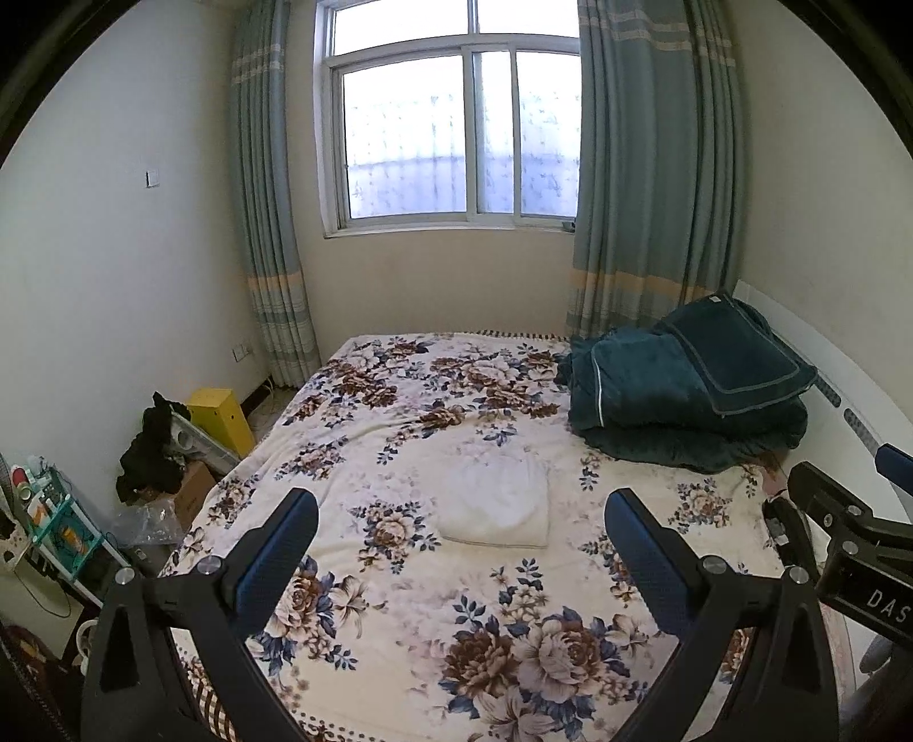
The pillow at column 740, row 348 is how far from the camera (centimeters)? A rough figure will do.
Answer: 83 cm from the camera.
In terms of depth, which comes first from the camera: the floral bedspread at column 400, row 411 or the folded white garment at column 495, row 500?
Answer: The folded white garment is nearer.
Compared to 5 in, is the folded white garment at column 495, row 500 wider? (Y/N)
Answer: Y
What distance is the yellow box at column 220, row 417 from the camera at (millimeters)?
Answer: I'd estimate 1506 mm.
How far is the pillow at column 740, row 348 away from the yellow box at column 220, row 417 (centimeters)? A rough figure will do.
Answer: Roughly 222 cm.
